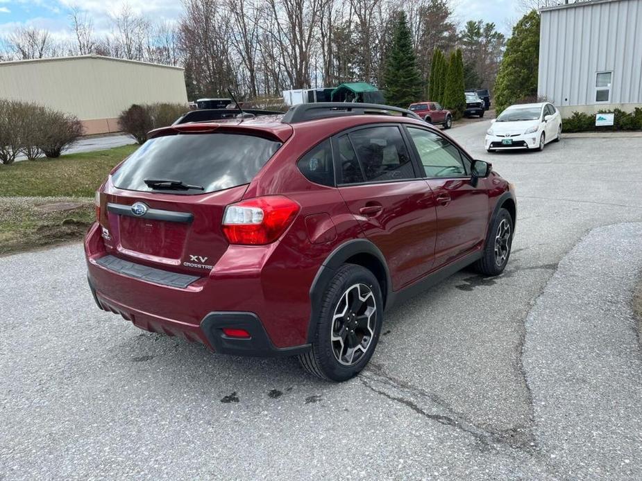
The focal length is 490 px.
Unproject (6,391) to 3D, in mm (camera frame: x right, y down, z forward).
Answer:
(-2029, 974, 3186)

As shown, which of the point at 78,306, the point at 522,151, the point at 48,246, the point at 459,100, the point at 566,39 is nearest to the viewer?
the point at 78,306

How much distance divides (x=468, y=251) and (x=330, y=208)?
2.11 metres

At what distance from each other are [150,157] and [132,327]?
1.57 metres

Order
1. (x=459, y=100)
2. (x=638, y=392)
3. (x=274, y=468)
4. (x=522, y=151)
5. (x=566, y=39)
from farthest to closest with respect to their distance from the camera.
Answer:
(x=459, y=100) > (x=566, y=39) > (x=522, y=151) > (x=638, y=392) > (x=274, y=468)

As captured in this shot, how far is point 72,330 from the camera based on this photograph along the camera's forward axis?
4051mm

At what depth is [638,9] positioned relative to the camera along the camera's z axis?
64.0 ft

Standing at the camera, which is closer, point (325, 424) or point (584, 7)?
point (325, 424)

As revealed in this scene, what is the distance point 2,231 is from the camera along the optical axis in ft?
24.4

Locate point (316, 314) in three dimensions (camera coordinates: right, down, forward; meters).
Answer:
(-0.03, 0.43, 2.89)

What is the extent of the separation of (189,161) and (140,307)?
942 millimetres

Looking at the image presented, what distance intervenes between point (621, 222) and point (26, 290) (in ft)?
25.7

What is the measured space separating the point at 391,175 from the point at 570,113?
2144 cm

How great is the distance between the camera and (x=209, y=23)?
4434 cm

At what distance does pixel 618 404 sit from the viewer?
2867 millimetres

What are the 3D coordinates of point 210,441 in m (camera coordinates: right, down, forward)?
(-0.59, 1.07, 2.64)

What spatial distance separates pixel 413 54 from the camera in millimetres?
42844

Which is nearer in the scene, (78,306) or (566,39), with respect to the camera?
(78,306)

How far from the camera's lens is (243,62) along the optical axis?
46125 millimetres

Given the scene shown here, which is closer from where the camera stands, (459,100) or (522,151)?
(522,151)

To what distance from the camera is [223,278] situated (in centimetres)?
264

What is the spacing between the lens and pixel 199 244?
2.77m

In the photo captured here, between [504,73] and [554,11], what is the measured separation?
6911 millimetres
